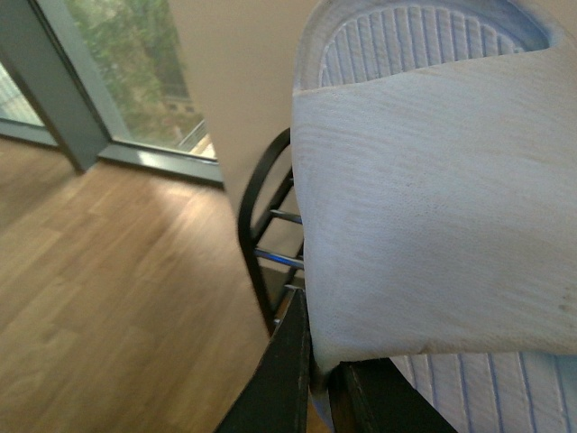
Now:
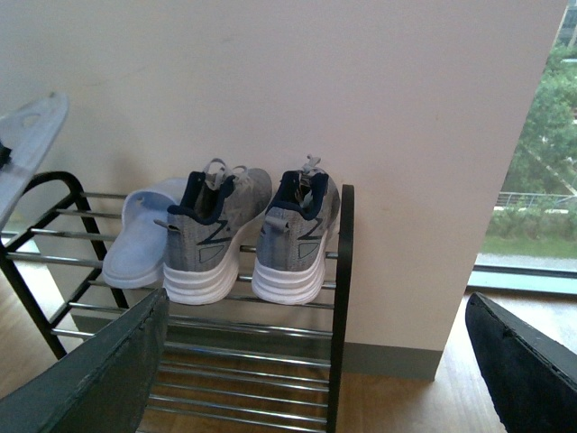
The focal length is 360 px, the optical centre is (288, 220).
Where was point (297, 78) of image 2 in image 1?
out of view
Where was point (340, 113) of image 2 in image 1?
out of view
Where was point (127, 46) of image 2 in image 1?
out of view
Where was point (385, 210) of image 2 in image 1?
out of view
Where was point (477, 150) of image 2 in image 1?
out of view
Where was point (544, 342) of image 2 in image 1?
on the gripper
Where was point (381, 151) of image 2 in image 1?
out of view
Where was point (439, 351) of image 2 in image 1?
out of view
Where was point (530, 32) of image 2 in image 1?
out of view
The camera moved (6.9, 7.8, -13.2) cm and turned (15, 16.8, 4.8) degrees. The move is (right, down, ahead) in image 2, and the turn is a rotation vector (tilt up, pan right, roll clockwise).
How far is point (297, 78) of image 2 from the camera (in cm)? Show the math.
Same point in image 1: out of view, so can't triangulate
Depth by eye ≈ 51.7 cm
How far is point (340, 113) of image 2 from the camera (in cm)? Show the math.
Same point in image 1: out of view, so can't triangulate
Depth by eye ≈ 53.2 cm
